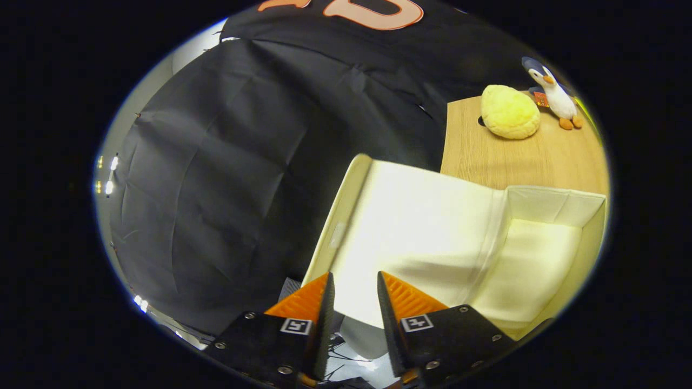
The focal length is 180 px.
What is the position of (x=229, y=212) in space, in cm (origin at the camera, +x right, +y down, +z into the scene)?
(-43.7, 4.3, 52.5)

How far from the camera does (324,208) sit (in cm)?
70.7

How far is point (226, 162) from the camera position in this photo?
49.3cm

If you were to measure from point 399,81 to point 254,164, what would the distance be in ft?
2.382

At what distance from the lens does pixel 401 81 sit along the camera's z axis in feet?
1.969

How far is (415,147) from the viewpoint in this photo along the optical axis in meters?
0.789

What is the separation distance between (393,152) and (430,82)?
449 millimetres

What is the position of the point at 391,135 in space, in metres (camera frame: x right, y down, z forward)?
(0.178, -0.344, 0.746)

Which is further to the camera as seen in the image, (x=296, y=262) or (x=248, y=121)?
(x=296, y=262)

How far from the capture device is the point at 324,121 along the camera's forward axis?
63.8 cm

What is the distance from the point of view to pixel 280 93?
1.711ft

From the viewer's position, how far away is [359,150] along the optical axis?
2.421ft

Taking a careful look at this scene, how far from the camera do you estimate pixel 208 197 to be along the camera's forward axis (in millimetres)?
476

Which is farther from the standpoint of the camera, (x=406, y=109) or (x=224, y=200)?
(x=406, y=109)

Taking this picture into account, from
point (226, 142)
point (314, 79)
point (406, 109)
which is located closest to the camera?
point (226, 142)

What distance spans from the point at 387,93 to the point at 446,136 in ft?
1.250

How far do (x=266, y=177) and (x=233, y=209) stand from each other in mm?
181
